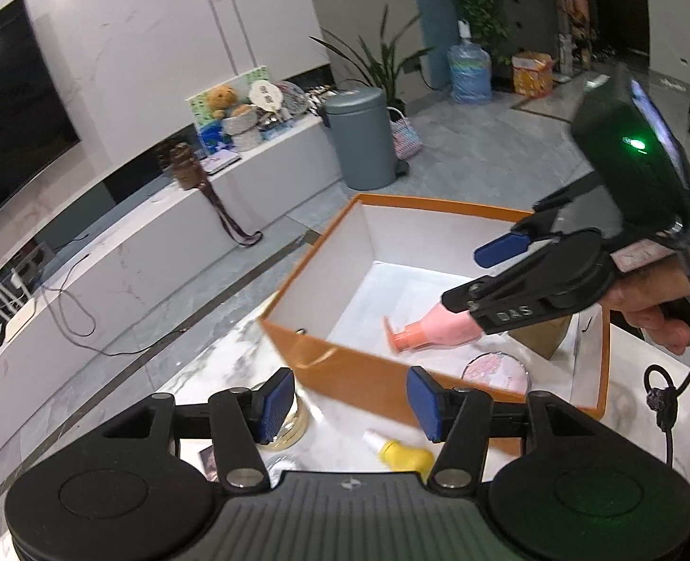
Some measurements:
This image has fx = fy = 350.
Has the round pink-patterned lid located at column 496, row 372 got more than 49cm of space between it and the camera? No.
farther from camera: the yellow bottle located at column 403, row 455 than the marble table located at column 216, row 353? No.
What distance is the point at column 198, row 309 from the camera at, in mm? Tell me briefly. The point at column 198, row 309 appears at a camera distance of 1186mm.
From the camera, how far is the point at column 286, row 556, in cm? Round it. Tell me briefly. The point at column 286, row 556 has a depth from the camera of 4cm.
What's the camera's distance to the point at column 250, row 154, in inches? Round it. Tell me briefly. Along the camera's viewing axis, the point at column 250, row 154 is 51in out.
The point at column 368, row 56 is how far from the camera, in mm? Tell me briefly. The point at column 368, row 56 is at a depth of 1513mm.
